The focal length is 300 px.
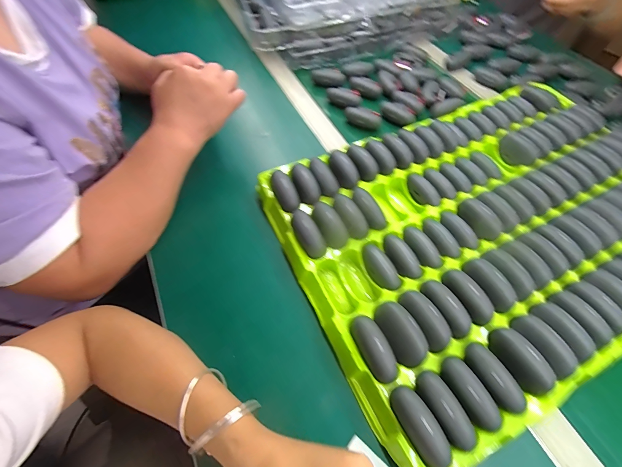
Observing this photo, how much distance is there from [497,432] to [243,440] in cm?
22.6

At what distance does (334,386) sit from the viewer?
0.306m

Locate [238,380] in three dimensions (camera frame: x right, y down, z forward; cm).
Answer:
(-7.4, 15.0, 30.4)

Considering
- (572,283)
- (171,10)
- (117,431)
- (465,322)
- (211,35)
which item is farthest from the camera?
(211,35)

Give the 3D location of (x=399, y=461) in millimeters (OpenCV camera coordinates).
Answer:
(78, 202, 264)

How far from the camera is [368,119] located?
1.727 ft

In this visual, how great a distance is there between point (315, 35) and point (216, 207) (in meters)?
0.396

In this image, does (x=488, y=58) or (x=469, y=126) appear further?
(x=488, y=58)

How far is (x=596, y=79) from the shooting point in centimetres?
59.5

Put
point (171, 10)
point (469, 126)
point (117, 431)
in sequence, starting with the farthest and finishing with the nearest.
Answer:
point (171, 10), point (117, 431), point (469, 126)

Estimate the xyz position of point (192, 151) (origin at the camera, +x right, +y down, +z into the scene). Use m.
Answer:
(-0.158, -0.109, 0.396)

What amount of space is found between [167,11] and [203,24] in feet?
0.329

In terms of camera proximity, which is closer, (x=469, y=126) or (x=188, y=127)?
(x=188, y=127)

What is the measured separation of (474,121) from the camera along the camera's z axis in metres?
0.513

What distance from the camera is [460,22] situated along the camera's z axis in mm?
689

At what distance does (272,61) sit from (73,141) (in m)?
0.404

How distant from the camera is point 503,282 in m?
0.336

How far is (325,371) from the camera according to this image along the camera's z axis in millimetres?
311

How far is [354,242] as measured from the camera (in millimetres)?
372

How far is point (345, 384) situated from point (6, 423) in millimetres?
266

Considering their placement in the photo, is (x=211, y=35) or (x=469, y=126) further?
(x=211, y=35)

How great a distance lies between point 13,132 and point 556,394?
58.4cm

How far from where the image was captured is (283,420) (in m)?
0.289
